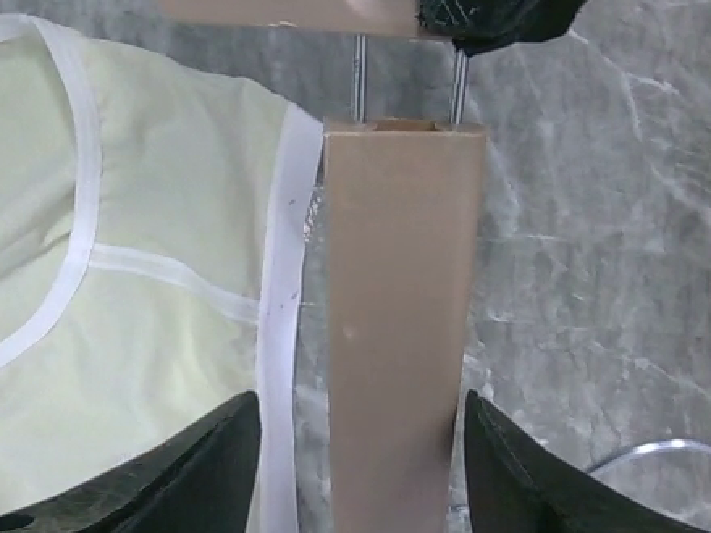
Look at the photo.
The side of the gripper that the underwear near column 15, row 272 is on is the left.
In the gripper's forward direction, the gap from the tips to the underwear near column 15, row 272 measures 7.2cm.
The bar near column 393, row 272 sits 11.6cm from the camera.
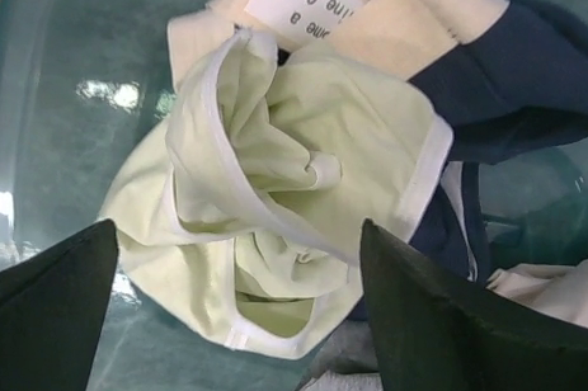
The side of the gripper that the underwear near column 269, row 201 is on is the right.
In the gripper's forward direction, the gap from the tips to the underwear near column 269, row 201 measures 0.7cm.
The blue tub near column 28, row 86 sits 18.6cm from the camera.
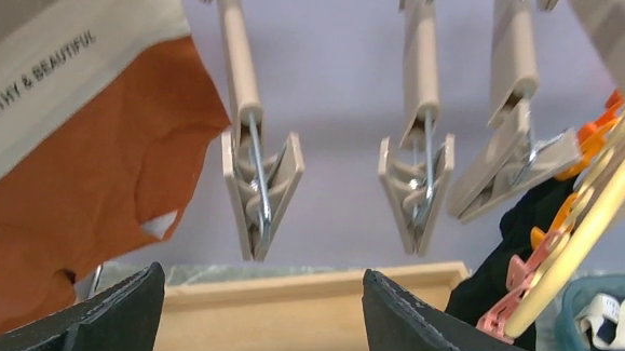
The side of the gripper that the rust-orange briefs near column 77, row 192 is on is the left.
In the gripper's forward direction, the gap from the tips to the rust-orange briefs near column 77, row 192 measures 14.8cm.
